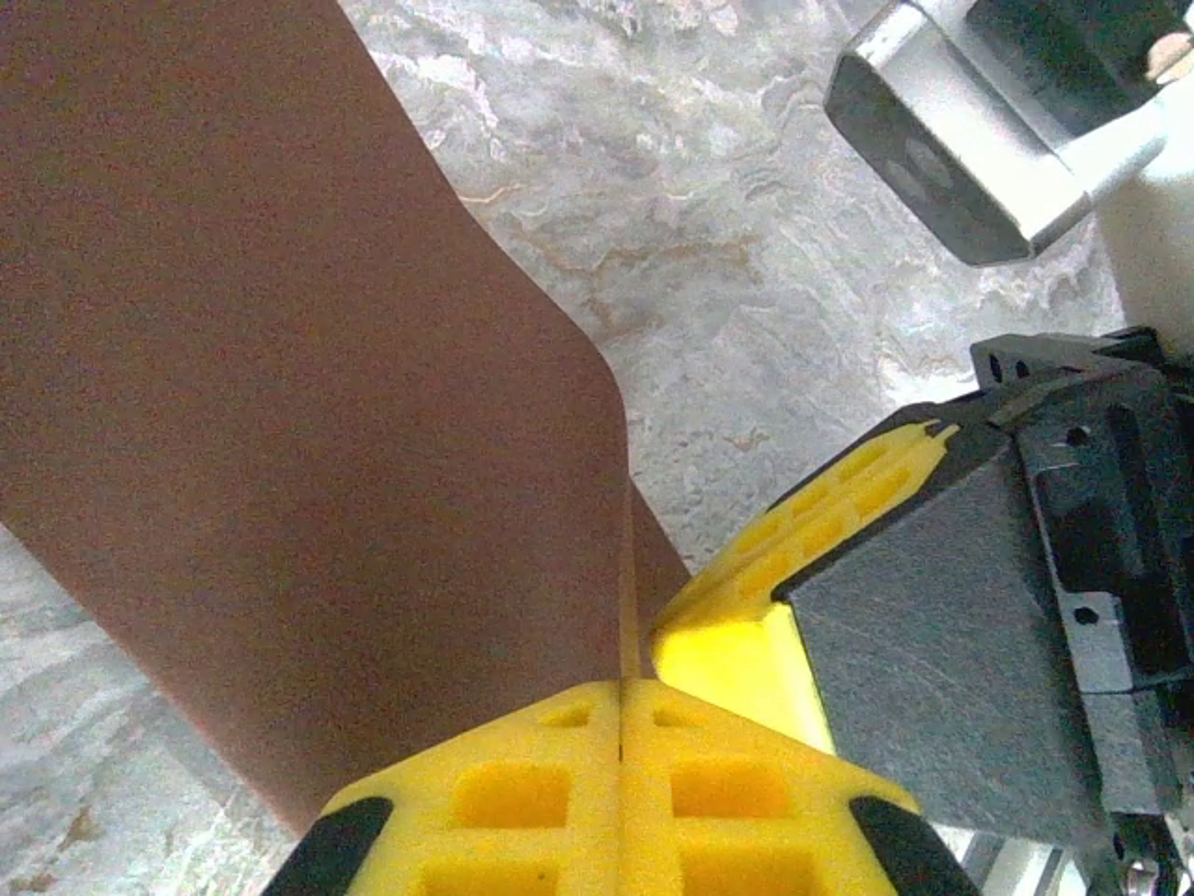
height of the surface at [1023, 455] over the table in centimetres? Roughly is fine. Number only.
8

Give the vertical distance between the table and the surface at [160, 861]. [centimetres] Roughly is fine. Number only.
0

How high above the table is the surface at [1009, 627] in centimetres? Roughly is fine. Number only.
8

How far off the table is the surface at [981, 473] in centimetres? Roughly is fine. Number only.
8

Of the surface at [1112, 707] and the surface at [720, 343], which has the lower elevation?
surface at [720, 343]

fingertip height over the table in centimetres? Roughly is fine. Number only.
5

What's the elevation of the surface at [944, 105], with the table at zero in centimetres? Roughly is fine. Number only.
8

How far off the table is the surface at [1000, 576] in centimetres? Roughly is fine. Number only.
8

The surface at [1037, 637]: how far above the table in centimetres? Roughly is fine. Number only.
8

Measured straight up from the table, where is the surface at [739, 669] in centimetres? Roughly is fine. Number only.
5

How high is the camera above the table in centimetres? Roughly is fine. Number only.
13

